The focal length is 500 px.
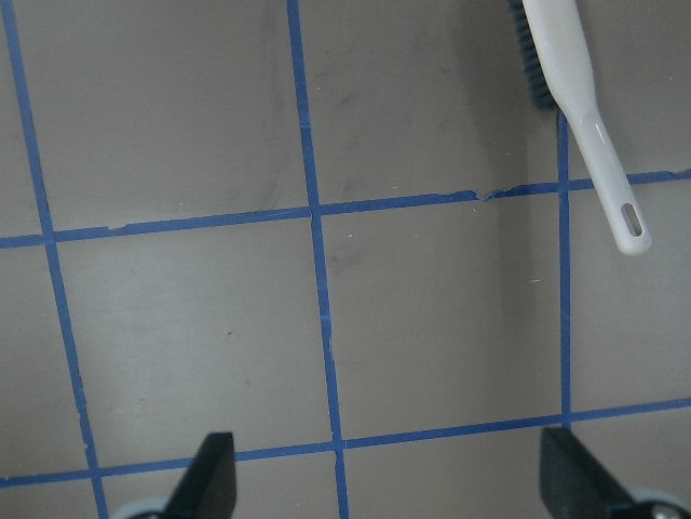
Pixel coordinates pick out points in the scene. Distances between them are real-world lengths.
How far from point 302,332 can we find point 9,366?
0.927 feet

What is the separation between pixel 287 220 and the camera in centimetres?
46.7

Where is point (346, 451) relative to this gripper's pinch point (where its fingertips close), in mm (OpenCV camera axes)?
(-17, 140, 352)

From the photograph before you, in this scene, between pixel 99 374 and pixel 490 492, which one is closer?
pixel 99 374

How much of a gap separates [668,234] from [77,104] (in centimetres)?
56.9

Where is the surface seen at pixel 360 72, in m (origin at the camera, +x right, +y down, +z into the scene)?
(0.007, -0.164, 0.447)

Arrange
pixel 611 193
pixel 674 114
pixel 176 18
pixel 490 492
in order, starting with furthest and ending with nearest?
pixel 490 492 > pixel 674 114 > pixel 176 18 > pixel 611 193

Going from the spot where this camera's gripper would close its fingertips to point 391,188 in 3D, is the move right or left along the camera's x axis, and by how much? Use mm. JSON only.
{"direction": "right", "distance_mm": 26}

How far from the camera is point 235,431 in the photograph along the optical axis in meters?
0.501

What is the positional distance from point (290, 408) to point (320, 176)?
0.231 m

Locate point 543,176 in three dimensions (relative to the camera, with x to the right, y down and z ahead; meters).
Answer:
(0.182, -0.075, 0.474)

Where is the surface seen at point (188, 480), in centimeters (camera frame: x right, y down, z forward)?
(-3.9, 5.3, 11.7)

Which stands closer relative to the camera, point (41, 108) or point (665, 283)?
point (41, 108)

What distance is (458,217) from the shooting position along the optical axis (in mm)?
476

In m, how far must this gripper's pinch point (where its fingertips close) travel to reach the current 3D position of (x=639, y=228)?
0.333

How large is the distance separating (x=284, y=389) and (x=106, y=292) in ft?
0.634

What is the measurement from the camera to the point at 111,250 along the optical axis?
46.2 cm

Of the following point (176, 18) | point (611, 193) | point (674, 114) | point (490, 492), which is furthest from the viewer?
point (490, 492)

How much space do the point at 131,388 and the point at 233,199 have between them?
0.696ft

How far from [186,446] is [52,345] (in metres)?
0.161

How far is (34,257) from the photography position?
45.9 cm

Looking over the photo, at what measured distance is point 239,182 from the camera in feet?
1.502

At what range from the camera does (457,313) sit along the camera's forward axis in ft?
1.616

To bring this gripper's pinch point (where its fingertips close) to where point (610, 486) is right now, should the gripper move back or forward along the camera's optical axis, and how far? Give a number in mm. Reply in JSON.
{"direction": "back", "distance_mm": 47}

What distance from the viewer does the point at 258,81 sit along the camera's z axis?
1.455 feet

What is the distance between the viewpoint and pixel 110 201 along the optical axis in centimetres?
45.4

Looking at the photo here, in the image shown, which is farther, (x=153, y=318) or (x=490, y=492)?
(x=490, y=492)
